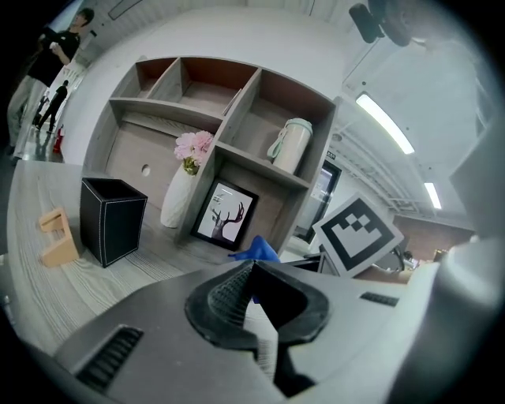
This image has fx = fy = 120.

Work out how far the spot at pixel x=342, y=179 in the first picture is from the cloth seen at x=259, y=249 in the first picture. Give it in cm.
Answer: 387.0 centimetres.
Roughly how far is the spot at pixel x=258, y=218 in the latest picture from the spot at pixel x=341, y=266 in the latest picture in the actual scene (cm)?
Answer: 32.9 centimetres.
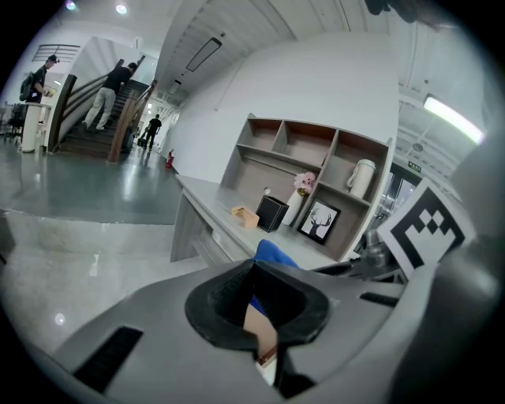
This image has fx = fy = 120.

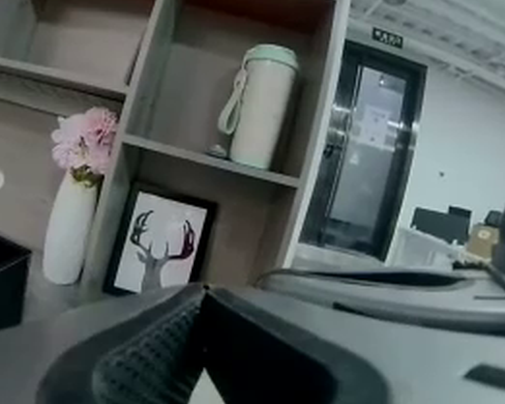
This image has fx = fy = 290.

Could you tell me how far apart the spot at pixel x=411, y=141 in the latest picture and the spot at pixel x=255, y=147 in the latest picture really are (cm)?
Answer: 347.7 centimetres.
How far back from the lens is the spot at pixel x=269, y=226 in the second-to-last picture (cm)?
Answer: 43.3 centimetres.
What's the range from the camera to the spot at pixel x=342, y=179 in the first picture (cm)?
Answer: 294.3 centimetres.
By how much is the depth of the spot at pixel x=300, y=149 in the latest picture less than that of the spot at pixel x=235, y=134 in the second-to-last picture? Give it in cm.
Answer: 71.7 centimetres.
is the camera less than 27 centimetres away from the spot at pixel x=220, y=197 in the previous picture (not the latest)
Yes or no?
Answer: No.
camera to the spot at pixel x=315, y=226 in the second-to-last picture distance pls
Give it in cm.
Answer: 57.1 centimetres.
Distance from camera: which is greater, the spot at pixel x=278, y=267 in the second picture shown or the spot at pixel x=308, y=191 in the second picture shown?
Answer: The spot at pixel x=308, y=191 in the second picture shown.
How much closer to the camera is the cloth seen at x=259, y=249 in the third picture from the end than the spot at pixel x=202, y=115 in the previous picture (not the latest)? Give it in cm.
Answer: 152.2 centimetres.
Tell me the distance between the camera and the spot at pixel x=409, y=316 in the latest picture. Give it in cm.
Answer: 8.7 centimetres.
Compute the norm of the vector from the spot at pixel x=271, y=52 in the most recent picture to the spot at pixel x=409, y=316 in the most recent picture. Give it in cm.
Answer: 40.5 centimetres.
